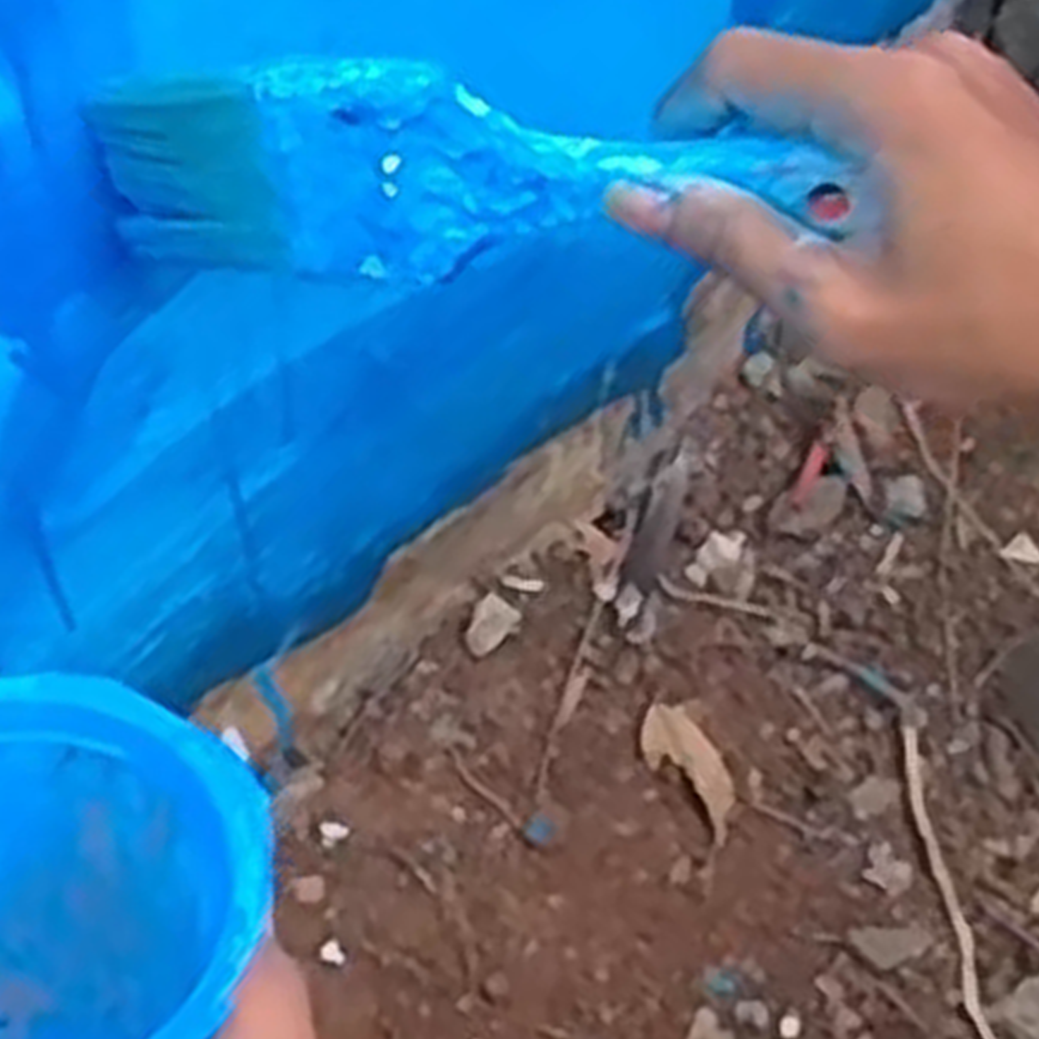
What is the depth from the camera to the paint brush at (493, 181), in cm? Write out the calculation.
Opposite edges: (97, 170), (853, 170)
Physical size across the line of sight ~ 18.7 cm
Size in pixels = 853 - 97 = 756 px
Focal length ~ 1790 px
Distance = focal length * physical size / size in pixels = 1790 * 18.7 / 756 = 44.3 cm
